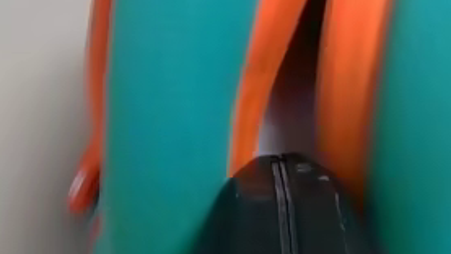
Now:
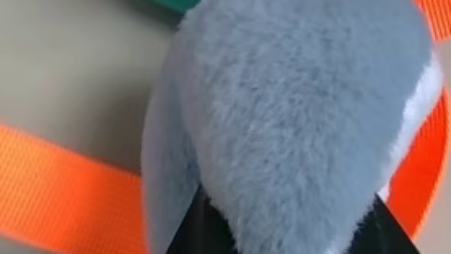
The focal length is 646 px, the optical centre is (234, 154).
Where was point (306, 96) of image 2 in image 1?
out of view
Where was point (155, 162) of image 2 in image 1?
moved
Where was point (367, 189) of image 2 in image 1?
moved
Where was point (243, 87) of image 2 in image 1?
out of view
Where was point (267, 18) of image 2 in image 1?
out of view
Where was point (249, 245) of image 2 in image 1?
moved
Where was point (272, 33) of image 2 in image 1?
out of view
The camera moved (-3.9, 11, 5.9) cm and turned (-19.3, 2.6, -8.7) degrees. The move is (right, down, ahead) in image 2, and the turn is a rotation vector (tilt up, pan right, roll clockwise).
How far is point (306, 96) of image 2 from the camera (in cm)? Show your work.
Match in image 1: out of view, so can't triangulate
Depth ≈ 10.4 cm
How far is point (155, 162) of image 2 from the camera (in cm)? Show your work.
Match in image 1: it moved, so can't triangulate
Depth ≈ 12.6 cm
